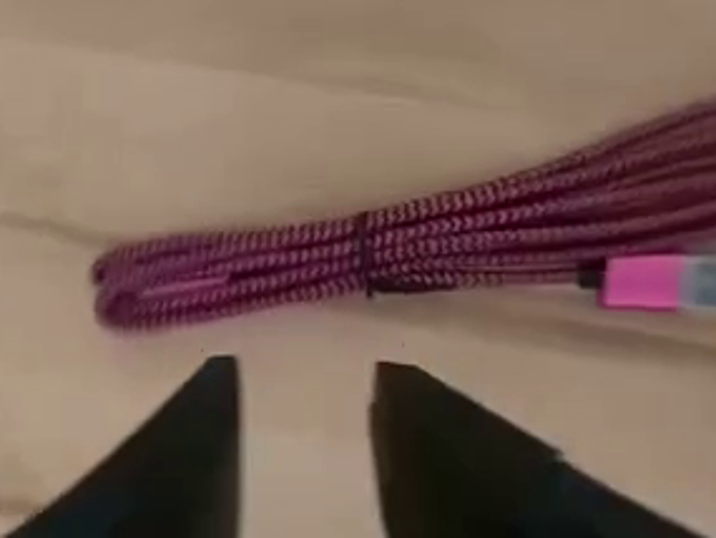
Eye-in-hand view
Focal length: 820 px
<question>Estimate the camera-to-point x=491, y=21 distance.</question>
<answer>Depth: 0.192m.</answer>
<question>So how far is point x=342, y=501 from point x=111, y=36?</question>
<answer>Somewhere around 0.138m.</answer>
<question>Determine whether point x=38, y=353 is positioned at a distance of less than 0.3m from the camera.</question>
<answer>yes</answer>
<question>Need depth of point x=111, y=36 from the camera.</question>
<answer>I'd say 0.194m.</answer>
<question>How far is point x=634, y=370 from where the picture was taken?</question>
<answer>Close to 0.215m.</answer>
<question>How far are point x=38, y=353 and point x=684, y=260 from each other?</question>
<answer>Approximately 0.167m.</answer>
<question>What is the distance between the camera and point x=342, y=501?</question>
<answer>Roughly 0.228m.</answer>
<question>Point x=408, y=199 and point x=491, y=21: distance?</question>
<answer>0.046m or so.</answer>
